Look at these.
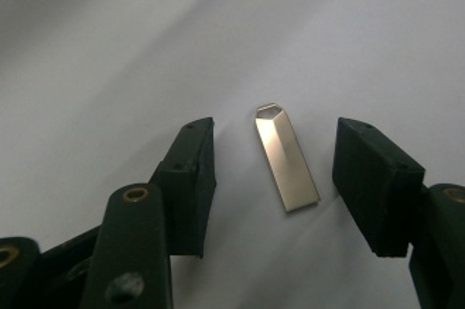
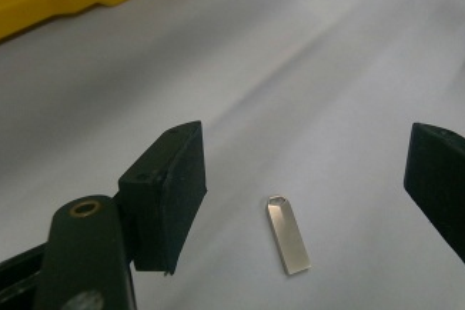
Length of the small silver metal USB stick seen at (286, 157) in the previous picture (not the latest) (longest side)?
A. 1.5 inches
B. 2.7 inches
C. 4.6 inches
A
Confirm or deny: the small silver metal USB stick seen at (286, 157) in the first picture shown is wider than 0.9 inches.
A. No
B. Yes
A
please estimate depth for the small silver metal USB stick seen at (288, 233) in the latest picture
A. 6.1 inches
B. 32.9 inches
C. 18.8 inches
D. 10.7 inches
A
